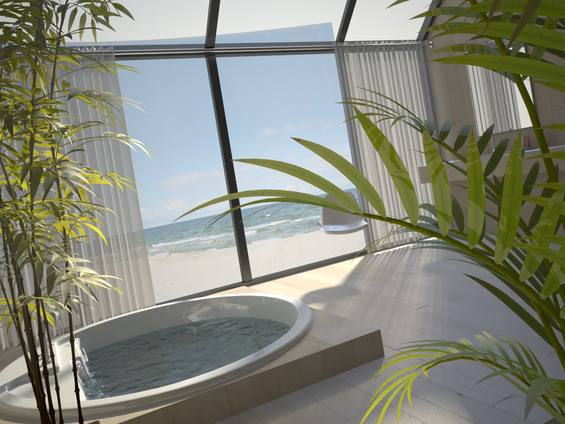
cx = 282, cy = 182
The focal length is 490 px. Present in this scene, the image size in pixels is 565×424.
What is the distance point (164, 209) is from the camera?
14.2 metres

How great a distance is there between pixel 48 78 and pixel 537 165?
142 inches

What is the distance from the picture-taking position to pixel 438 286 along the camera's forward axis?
325 cm

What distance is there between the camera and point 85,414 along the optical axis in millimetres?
1804

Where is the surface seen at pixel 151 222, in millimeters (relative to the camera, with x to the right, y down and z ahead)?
(-3764, 1135, 14030)

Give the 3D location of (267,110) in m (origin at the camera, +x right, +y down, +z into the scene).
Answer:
(-0.45, -2.23, 15.13)

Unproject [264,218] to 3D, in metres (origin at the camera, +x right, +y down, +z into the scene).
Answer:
(-0.57, 1.10, 15.00)

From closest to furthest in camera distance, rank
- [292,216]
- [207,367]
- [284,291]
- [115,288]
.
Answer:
1. [115,288]
2. [207,367]
3. [284,291]
4. [292,216]

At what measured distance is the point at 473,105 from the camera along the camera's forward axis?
16.1ft

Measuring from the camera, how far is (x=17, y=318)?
1310 millimetres

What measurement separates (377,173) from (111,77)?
261 centimetres

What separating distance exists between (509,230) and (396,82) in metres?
4.79

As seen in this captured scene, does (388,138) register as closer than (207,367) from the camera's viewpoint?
No

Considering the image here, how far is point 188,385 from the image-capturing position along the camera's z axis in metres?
1.86

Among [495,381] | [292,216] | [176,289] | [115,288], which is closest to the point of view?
[115,288]

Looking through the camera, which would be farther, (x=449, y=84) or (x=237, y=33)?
(x=237, y=33)

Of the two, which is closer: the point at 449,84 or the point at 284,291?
the point at 284,291

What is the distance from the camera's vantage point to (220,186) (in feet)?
48.3

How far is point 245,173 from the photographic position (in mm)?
14924

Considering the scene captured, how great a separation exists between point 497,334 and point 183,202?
12.7 meters

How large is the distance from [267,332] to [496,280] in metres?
1.54

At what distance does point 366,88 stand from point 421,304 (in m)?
2.59

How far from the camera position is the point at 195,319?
3.31 metres
